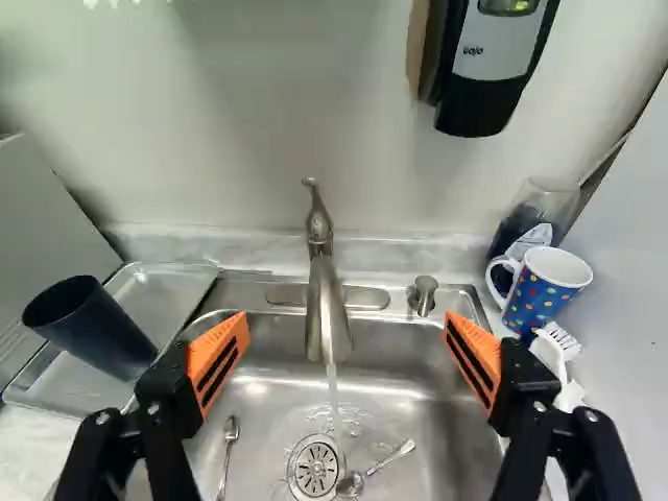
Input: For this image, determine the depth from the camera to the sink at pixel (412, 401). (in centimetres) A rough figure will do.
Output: 55 cm
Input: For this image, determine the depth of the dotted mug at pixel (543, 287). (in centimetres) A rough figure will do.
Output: 36 cm
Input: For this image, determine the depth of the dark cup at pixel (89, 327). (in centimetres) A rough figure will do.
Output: 32 cm
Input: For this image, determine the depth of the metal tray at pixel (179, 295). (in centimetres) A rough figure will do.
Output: 54 cm
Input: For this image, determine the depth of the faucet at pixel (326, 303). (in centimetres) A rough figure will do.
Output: 26 cm
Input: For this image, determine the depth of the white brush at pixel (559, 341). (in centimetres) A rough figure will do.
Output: 39 cm
